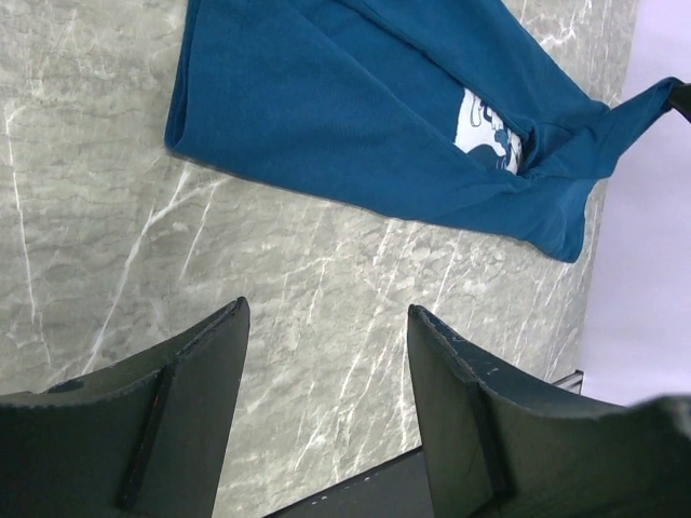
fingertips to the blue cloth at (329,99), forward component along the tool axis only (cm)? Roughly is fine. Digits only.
19

